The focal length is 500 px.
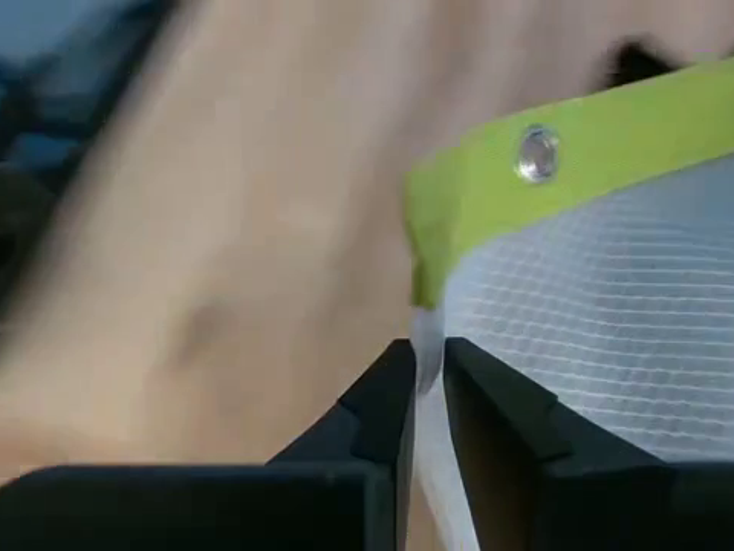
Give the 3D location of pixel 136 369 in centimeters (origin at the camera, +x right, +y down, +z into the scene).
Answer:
(-7.8, 3.2, 17.1)

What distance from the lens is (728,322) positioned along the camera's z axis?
14.0 centimetres

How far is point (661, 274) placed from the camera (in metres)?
0.144

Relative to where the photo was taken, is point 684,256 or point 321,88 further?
point 321,88

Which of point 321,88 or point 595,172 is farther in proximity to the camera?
point 321,88

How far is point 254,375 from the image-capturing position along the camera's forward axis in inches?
6.88

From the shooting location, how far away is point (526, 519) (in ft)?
0.197

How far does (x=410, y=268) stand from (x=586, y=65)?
144mm

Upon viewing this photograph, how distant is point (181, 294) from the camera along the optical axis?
18.1cm

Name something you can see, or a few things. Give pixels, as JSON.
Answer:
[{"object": "lime-green band", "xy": [617, 124]}]

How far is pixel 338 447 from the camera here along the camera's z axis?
0.198ft

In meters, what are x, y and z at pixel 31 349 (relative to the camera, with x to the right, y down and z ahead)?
(-0.112, 0.025, 0.169)

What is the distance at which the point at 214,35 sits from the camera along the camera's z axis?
0.717 feet

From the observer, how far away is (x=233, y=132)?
20.4 cm

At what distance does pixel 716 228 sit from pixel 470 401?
0.120 m

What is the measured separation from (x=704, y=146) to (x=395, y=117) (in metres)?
0.118
